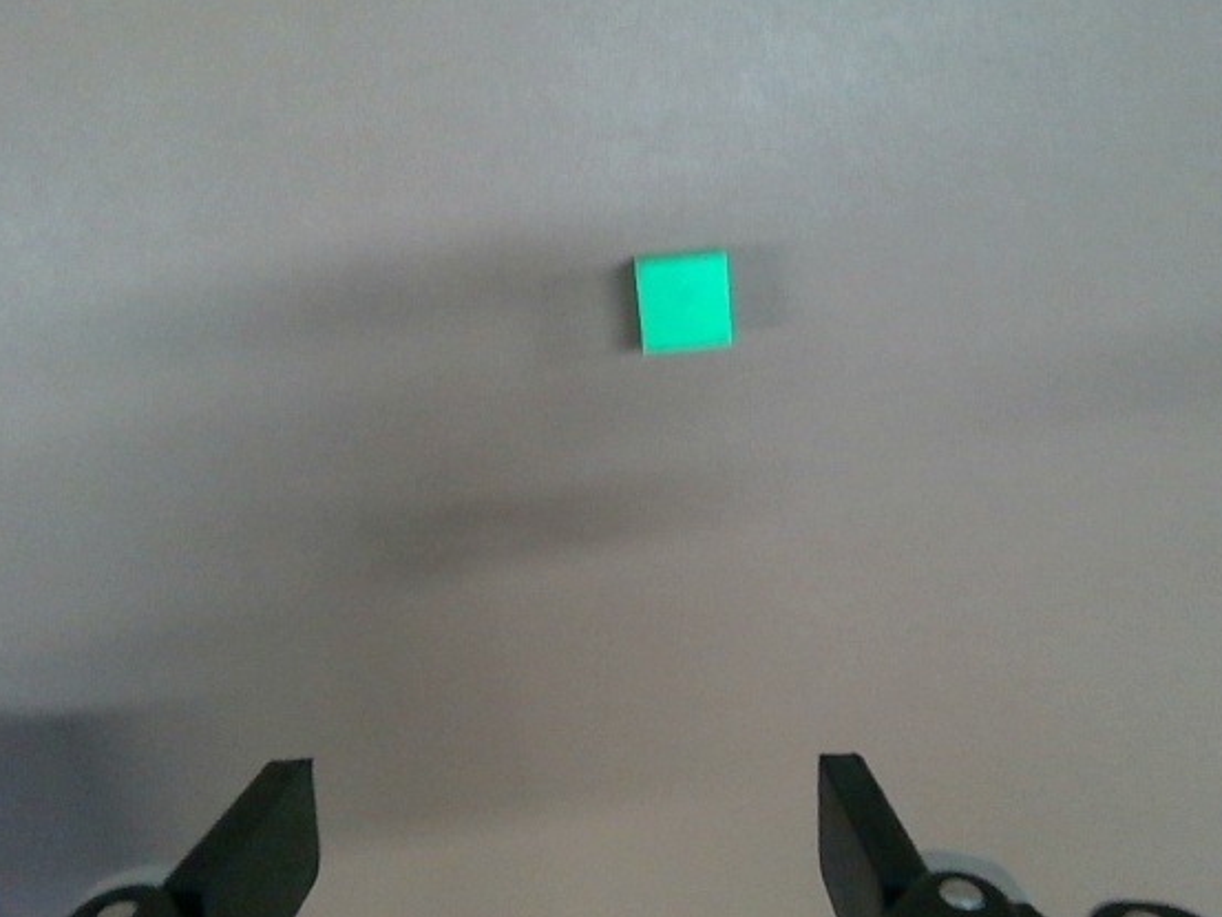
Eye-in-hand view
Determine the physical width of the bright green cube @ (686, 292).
3.6 cm.

